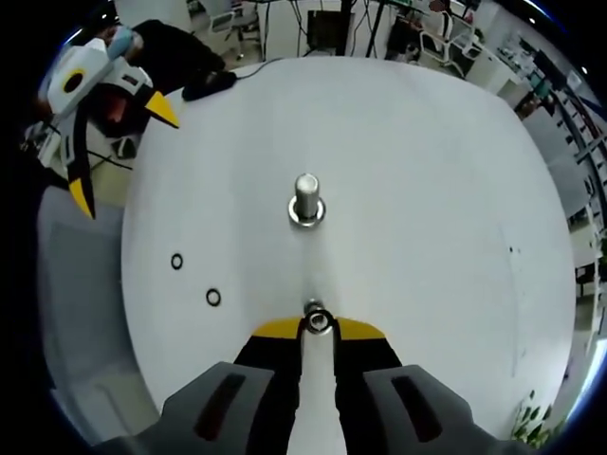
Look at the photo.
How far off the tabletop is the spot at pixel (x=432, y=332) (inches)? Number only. 0.0
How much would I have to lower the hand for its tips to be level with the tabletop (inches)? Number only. 2.3
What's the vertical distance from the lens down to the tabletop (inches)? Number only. 7.7
